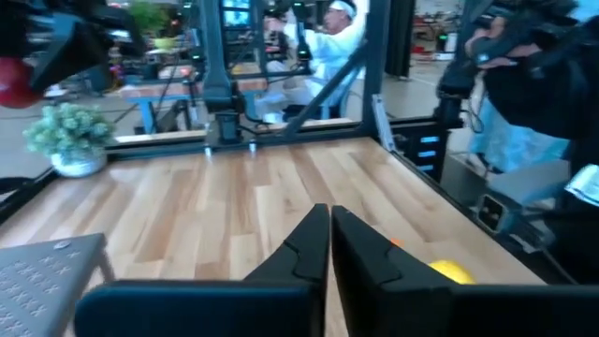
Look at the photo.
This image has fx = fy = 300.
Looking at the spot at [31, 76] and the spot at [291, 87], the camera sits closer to the spot at [31, 76].
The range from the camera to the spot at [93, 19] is 29.5 cm.
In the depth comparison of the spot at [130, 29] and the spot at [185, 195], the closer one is the spot at [130, 29].
